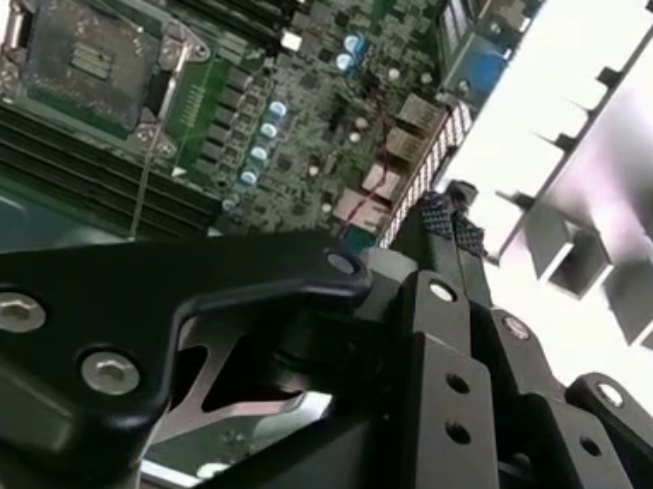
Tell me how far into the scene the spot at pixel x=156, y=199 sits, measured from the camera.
Roughly 14.9 in.
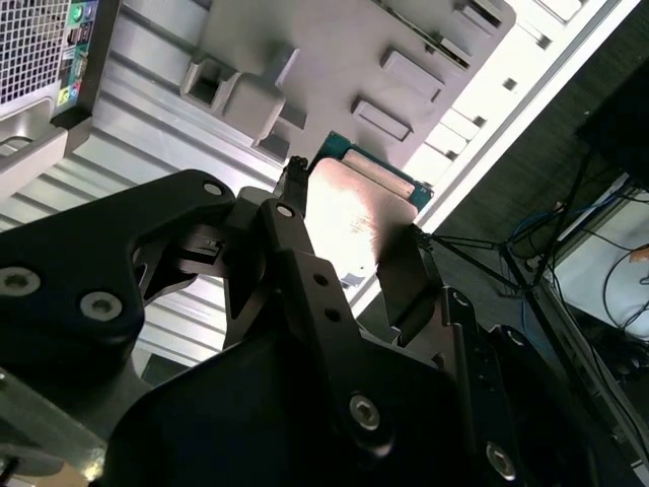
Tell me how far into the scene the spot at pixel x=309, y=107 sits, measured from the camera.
Roughly 14.5 in.
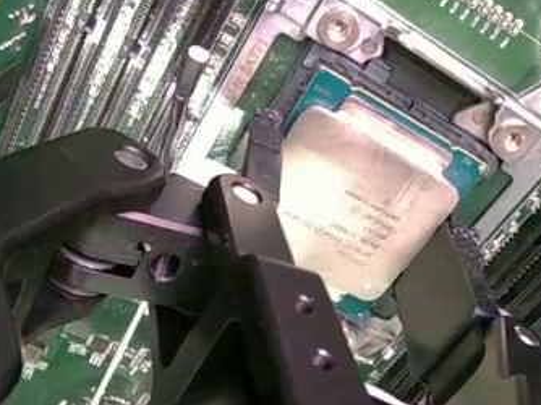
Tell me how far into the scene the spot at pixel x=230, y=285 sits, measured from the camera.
Roughly 3.6 in.
